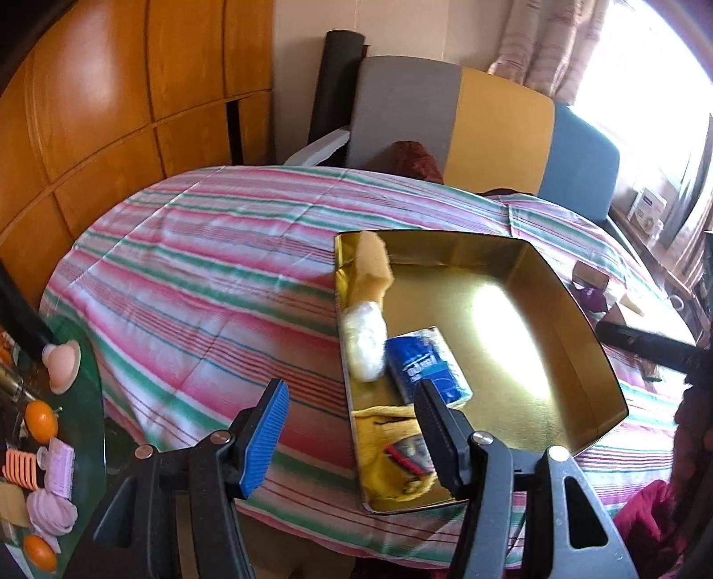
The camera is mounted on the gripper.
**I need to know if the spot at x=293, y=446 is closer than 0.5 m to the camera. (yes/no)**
Yes

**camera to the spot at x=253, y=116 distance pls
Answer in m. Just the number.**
0.963

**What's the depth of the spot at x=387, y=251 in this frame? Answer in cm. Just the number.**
33.0

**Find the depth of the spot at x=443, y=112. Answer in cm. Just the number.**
74.9

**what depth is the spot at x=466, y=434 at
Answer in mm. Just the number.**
77

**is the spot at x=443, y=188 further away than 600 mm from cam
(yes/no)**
No

